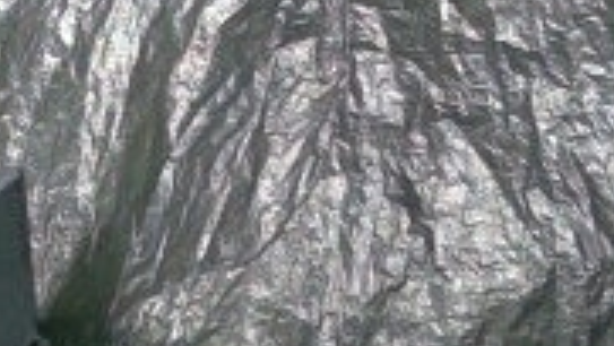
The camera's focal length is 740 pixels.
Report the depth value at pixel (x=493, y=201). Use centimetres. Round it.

10

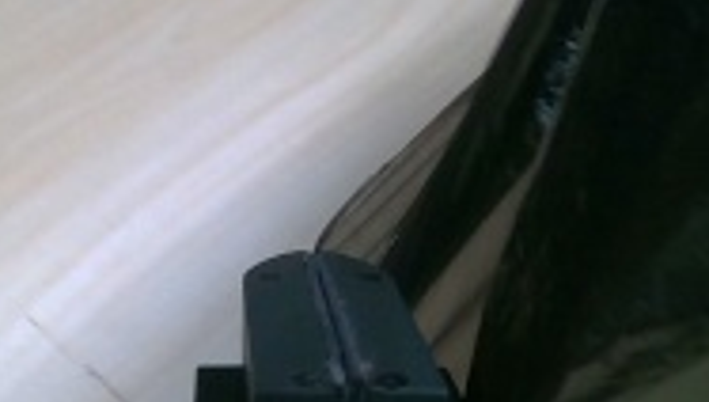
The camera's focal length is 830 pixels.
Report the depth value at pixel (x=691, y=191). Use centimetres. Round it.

9

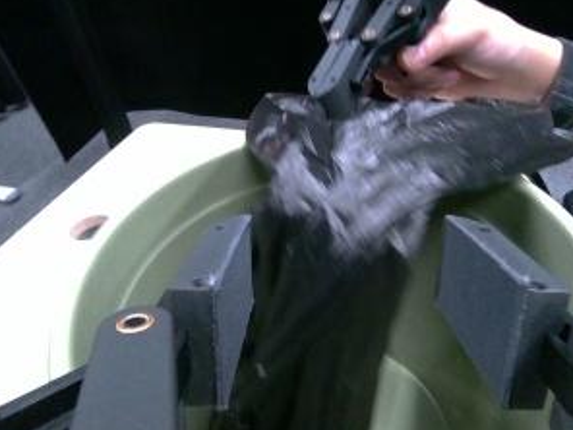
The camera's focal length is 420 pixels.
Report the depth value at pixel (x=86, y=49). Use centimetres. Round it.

151

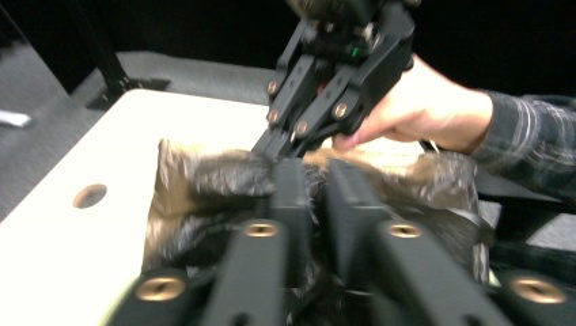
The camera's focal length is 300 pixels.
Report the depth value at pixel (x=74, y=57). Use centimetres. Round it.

134

